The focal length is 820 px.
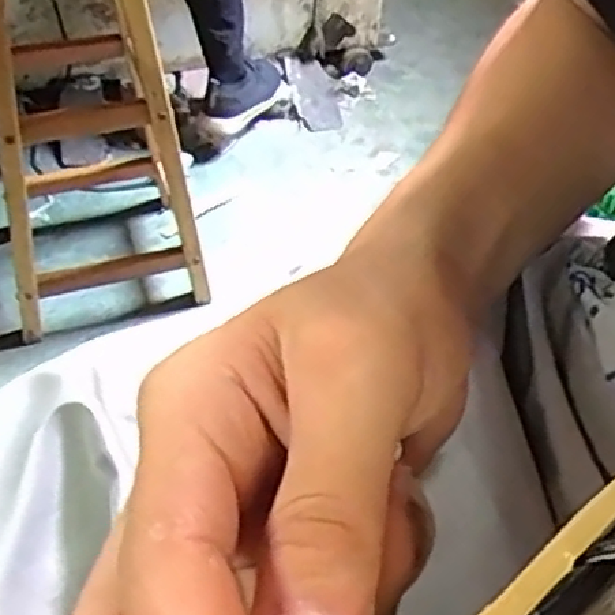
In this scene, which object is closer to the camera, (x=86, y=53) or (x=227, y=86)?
(x=86, y=53)

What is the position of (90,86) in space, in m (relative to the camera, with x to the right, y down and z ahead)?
(-0.437, -0.445, 1.631)

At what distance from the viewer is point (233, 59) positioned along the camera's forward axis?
150.7 centimetres

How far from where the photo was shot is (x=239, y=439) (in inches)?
6.65

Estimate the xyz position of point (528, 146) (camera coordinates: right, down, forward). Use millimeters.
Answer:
(83, -60, 306)

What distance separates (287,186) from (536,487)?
133.1 cm

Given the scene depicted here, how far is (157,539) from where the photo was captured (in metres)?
0.14

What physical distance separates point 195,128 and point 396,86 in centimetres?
46.4

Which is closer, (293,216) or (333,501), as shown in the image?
(333,501)

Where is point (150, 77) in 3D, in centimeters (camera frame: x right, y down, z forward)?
(-20.8, -30.5, 107.1)

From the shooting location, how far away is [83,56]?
124.9 cm

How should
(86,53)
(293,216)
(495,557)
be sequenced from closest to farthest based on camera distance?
(495,557) → (86,53) → (293,216)

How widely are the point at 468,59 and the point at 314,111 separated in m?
0.54

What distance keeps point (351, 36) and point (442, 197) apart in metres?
1.63

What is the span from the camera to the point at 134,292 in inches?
52.31

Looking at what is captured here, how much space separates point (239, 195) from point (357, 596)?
1.40 metres

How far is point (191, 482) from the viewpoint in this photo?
15.5 centimetres

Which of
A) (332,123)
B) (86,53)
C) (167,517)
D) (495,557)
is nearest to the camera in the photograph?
(167,517)

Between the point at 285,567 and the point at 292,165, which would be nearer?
the point at 285,567

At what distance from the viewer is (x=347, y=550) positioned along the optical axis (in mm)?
155

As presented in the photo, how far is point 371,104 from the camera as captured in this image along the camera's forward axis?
5.766ft

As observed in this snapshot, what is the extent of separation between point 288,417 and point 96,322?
1.19 metres

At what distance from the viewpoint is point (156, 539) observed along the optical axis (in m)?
0.14
